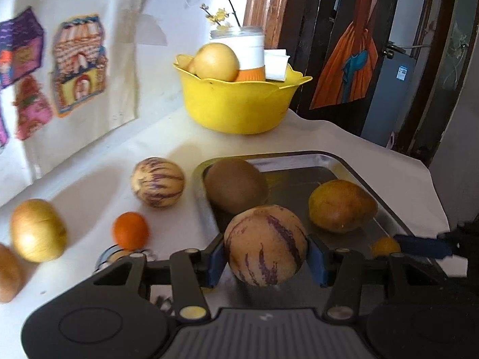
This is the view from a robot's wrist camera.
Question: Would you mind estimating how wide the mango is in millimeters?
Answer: 55 mm.

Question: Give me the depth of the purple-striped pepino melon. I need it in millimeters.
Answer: 120 mm.

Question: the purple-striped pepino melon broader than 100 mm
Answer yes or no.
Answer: No.

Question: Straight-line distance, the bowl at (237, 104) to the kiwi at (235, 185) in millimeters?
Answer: 138 mm.

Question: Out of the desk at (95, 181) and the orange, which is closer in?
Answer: The orange.

